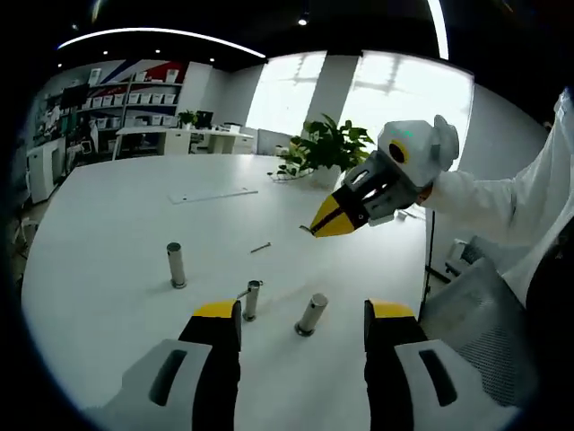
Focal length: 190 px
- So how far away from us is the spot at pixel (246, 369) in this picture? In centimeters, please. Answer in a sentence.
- The spot at pixel (246, 369) is at a depth of 14.9 cm.
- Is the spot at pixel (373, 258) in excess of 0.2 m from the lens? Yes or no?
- Yes
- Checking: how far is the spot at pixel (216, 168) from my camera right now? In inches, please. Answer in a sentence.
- The spot at pixel (216, 168) appears at a camera distance of 30.0 in.
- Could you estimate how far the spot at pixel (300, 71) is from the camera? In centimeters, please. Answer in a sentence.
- The distance from the camera to the spot at pixel (300, 71) is 278.8 cm.
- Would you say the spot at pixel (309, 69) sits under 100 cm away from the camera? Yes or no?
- No
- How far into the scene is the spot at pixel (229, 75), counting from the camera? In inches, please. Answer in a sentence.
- Seen from the camera, the spot at pixel (229, 75) lies at a depth of 161.1 in.
